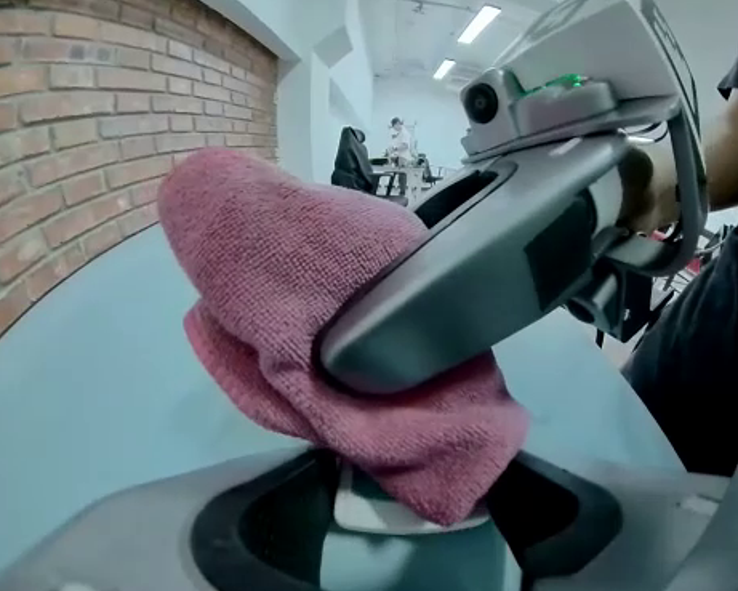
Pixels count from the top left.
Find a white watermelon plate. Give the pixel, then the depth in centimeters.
I don't see any white watermelon plate in this image.
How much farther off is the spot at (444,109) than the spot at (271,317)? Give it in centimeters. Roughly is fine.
354 cm
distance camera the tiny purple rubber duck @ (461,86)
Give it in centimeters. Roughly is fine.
I'd need a view that shows the tiny purple rubber duck, and this one doesn't.
